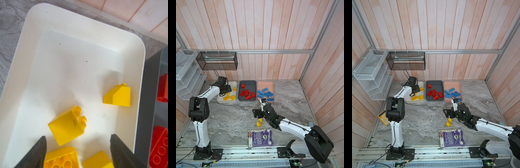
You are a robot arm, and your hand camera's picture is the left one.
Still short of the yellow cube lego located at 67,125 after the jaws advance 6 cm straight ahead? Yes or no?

no

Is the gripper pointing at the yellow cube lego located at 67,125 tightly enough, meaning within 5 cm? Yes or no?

yes

